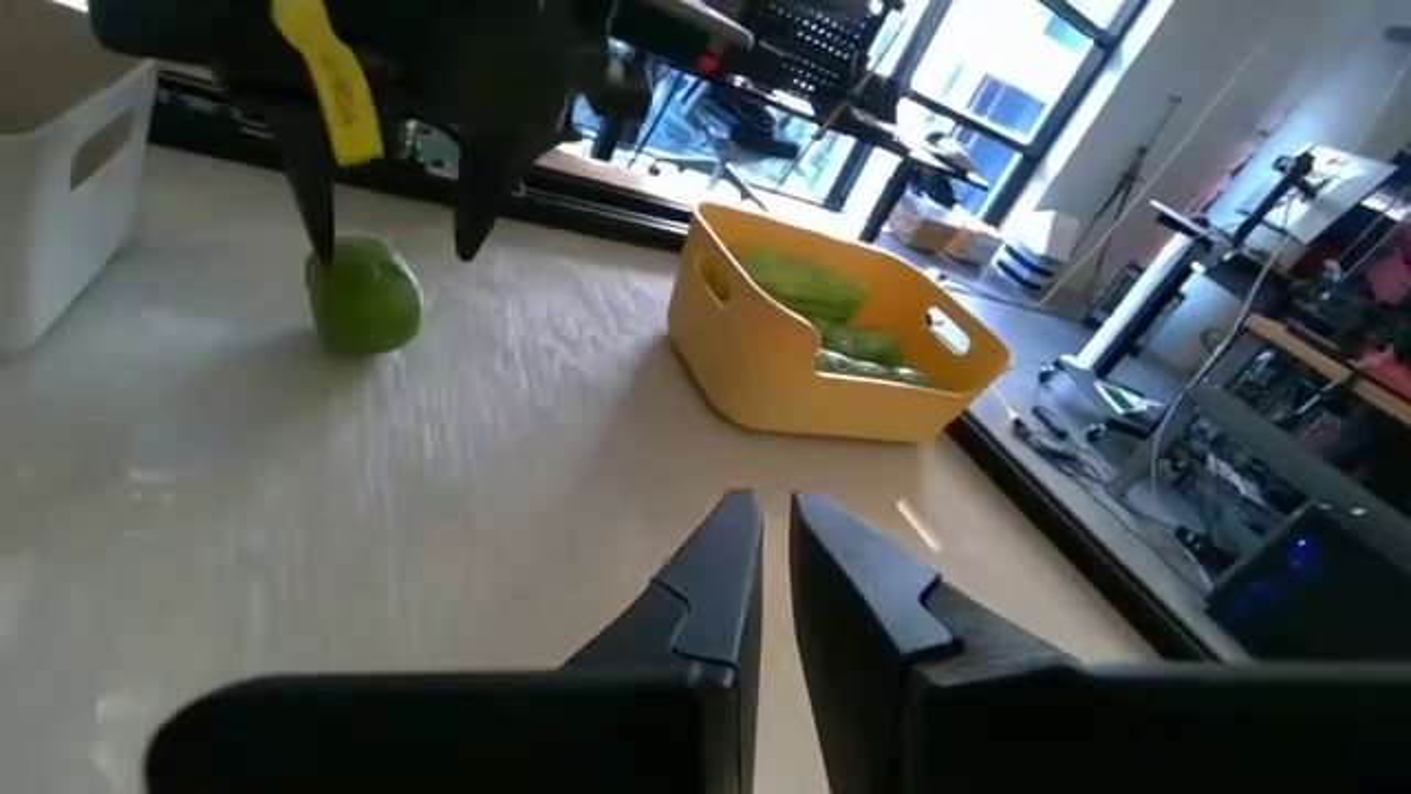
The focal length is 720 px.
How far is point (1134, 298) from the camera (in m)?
3.94
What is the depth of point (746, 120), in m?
3.55
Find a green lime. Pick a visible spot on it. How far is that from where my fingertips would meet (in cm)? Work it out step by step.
Where the fingertips would meet: pixel (785, 521), depth ≈ 10.9 cm
Green lime: pixel (364, 290), depth ≈ 29.5 cm
Forward = object depth - fingertip depth = 29.5 - 10.9 = 18.6 cm
Right of the fingertips ≈ -15.6 cm
Down from the fingertips ≈ -6.4 cm
Total distance = √(forward² + right² + down²) = √(18.6² + (-15.6)² + (-6.4)²) = 25.1 cm
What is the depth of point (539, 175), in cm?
56.0
